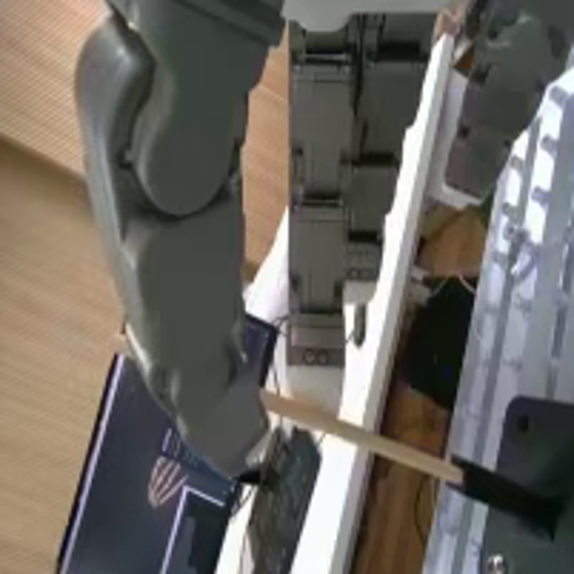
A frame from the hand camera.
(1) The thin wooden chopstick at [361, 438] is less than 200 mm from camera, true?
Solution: Yes
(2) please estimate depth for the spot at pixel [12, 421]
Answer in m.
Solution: 2.236 m
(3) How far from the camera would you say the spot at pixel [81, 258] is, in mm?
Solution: 2387 mm
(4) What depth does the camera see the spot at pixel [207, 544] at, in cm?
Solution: 81.9 cm
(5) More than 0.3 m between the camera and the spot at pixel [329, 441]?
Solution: Yes
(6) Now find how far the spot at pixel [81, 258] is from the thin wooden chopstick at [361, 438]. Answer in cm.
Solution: 257.8 cm
